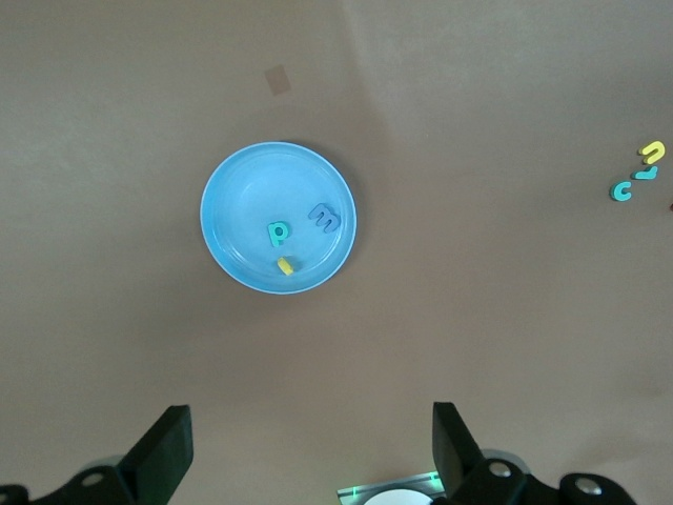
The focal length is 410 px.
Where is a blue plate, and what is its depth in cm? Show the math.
Position in the image: (263, 194)
Edge pixels: (201, 218), (355, 218)
Apparent size = 355 - 201 = 154 px
True size: about 19.6 cm
Depth = focal length * true size / apparent size = 410 * 19.6 / 154 = 52.2 cm
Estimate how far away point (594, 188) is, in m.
0.525
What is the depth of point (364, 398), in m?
0.631
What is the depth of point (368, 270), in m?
0.564
